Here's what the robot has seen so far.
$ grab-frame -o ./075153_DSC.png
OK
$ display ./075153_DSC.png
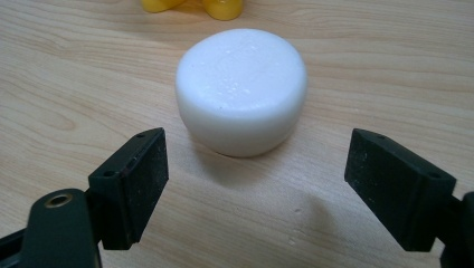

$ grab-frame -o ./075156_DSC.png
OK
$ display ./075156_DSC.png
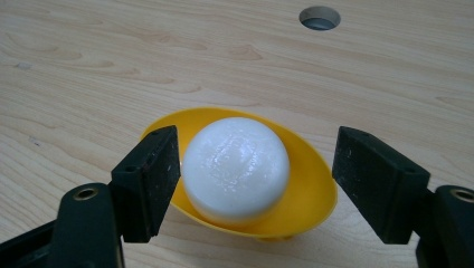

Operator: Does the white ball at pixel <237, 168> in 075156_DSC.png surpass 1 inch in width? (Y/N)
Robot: Y
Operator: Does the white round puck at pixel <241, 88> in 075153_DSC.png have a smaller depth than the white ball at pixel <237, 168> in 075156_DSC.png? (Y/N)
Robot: Y
